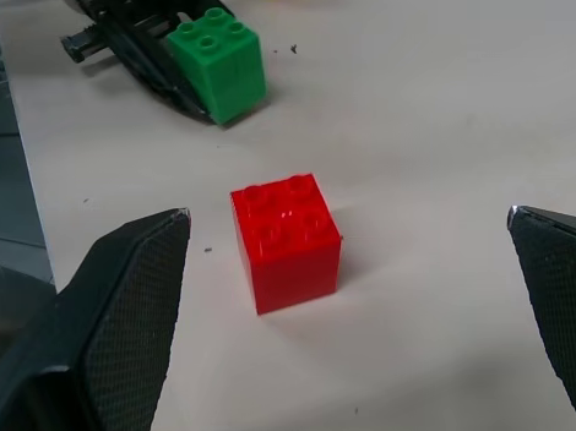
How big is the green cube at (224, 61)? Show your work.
Real span ≈ 4.7 cm
Endpoints: (198, 19), (253, 106)
Apparent span = √((253 − 198)² + (106 − 19)²) = 103 px
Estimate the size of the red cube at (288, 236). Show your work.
Real span ≈ 4.4 cm
Endpoints: (273, 182), (306, 300)
Apparent span = √((306 − 273)² + (300 − 182)²) = 123 px
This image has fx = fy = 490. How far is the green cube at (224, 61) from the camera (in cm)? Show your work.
Depth = focal length × real span ÷ apparent span = 490 × 4.7 ÷ 103 = 22.4 cm
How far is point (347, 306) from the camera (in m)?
0.172
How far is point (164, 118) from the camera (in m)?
0.240
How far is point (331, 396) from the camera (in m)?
0.151
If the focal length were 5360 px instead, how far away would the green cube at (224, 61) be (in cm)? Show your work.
Depth = focal length × real span ÷ apparent span = 5360 × 4.7 ÷ 103 = 244.6 cm
